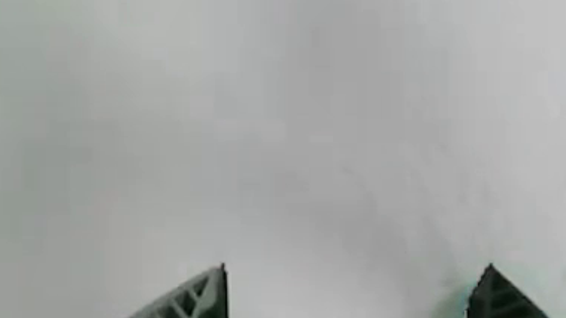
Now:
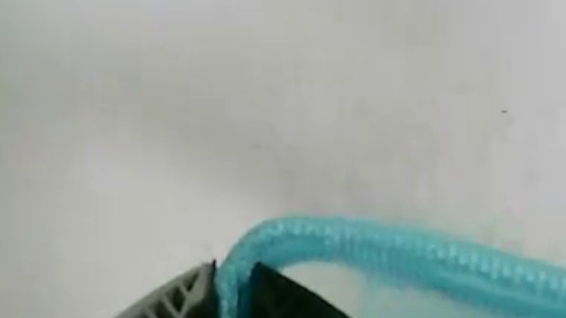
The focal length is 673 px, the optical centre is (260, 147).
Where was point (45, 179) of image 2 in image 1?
[182, 219]
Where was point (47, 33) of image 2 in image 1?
[204, 104]
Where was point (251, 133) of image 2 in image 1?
[360, 201]
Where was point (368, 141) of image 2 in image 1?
[461, 219]
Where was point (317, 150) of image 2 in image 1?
[415, 221]
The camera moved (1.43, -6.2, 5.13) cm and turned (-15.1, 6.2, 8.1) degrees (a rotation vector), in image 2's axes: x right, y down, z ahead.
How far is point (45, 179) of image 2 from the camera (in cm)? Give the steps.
In image 1: (182, 219)
Lens distortion: small
Without the rotation = (182, 219) rotated by (15.1, -6.2, -8.1) degrees = (105, 56)
Disparity in y = 56 - 179 = -123 px
Pixels from centre = 56 - 147 = -91 px
Depth = (focal length × move down - pixels from centre × move ahead) / disparity = (673 × (-6.2) - (-91) × 5.13) / (-123) = (-4172.6 - (-466.83)) / (-123) = -3705.77 / (-123) = 30.1 cm
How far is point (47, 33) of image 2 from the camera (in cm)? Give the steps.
In image 1: (204, 104)
Lens distortion: small
Without the rotation = (204, 104) rotated by (15.1, -6.2, -8.1) degrees = (105, -69)
Disparity in y = -69 - 33 = -102 px
Pixels from centre = -69 - 147 = -216 px
Depth = (focal length × move down - pixels from centre × move ahead) / disparity = (673 × (-6.2) - (-216) × 5.13) / (-102) = (-4172.6 - (-1108.08)) / (-102) = -3064.52 / (-102) = 30.0 cm
